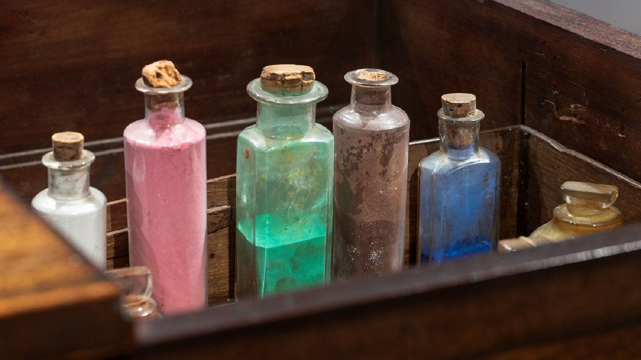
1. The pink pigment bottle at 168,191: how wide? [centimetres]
3.0 centimetres.
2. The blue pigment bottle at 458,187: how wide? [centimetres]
3.4 centimetres.
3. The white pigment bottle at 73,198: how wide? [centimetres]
2.6 centimetres.
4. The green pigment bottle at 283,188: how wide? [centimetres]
3.8 centimetres.
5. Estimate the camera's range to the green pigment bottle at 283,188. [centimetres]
51.8 centimetres.
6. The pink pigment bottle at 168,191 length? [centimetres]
9.7 centimetres.
